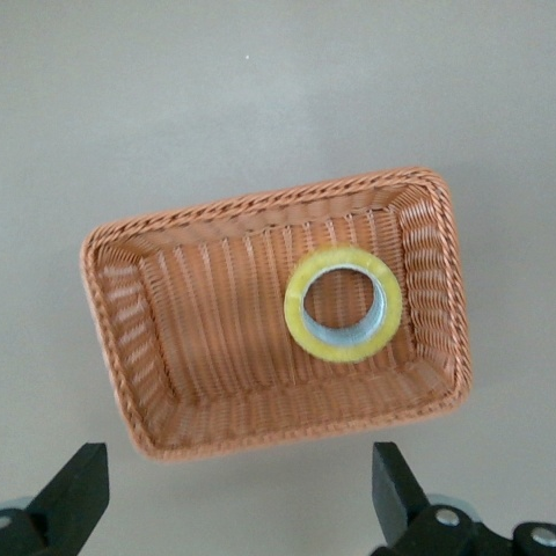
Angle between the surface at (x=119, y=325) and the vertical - 22°
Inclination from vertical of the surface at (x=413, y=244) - 21°
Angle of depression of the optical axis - 80°
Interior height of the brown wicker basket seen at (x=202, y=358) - 62 millimetres
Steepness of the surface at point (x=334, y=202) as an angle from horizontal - 70°
